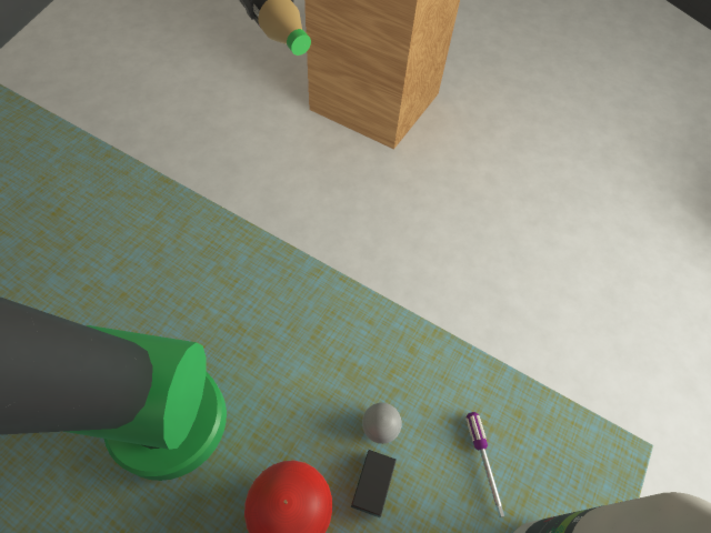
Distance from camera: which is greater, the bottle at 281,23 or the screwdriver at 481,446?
bottle
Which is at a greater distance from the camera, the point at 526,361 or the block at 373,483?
point at 526,361
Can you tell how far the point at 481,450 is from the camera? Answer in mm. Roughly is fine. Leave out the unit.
534
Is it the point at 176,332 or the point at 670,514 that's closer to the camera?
point at 670,514
